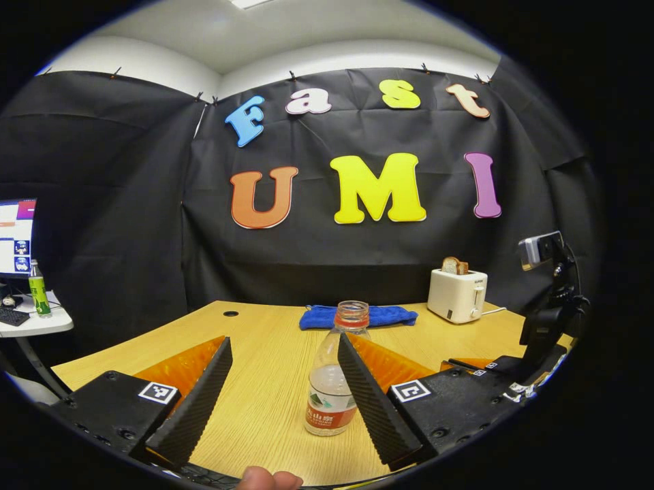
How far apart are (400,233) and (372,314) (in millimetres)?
330

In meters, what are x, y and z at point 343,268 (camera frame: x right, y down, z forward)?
(0.057, 0.092, 0.748)

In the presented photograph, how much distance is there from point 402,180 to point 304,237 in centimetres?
43.9

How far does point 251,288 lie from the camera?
778mm

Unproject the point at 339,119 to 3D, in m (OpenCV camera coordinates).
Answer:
(0.081, -0.619, 0.804)

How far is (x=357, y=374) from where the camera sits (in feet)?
0.330

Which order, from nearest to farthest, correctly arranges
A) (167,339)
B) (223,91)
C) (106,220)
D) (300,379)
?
(300,379)
(167,339)
(106,220)
(223,91)

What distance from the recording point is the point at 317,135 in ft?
2.649

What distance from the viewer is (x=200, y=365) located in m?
0.087

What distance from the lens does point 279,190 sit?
799 mm

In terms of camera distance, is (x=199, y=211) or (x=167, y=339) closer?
(x=167, y=339)

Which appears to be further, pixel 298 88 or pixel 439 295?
pixel 298 88

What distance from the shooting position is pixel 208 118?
2.905 ft

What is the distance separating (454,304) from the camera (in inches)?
20.54

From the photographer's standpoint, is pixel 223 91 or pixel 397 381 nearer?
pixel 397 381

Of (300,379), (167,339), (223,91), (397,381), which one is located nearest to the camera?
(397,381)

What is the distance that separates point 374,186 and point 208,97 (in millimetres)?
1282

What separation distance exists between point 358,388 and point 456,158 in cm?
96.2

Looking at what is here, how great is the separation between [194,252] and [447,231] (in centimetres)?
102.6

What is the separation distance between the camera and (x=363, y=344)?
0.428 ft

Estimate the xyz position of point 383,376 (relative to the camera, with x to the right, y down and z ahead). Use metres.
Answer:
(0.033, 0.076, 0.092)

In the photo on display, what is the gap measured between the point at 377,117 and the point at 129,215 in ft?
3.709

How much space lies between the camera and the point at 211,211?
0.811m
